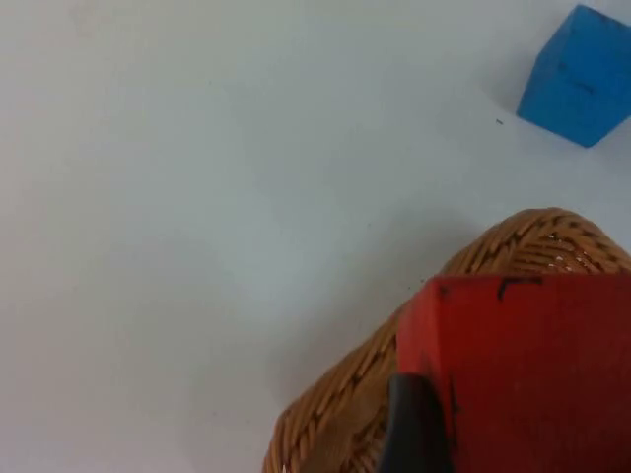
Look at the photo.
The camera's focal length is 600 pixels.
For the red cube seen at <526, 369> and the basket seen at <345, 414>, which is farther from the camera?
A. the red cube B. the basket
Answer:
B
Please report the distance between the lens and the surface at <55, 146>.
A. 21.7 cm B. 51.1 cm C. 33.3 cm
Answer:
C
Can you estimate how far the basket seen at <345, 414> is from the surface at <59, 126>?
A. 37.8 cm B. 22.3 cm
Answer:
B
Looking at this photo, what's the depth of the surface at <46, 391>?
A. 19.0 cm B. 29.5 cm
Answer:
B
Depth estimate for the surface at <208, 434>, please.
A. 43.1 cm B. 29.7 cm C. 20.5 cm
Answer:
B
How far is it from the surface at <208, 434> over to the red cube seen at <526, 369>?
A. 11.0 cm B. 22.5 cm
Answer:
B
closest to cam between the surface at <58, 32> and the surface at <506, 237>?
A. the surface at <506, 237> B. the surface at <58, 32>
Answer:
A
